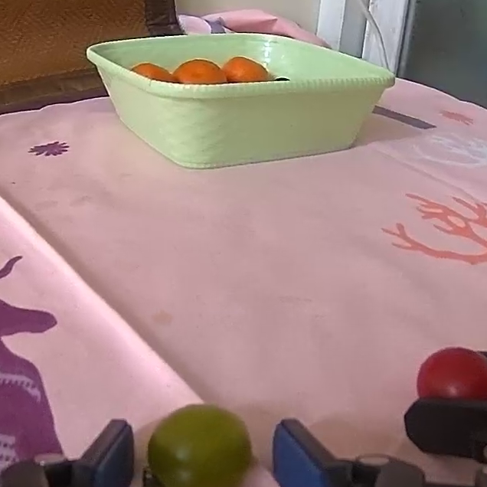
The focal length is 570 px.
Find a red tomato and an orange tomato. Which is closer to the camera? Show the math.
Red tomato: pixel (459, 374), depth ≈ 16.8 cm
Orange tomato: pixel (199, 70), depth ≈ 37.4 cm
Compare the depths: 16.8 < 37.4
Answer: red tomato
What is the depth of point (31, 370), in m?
0.182
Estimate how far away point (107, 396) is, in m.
0.176
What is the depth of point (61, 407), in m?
0.171
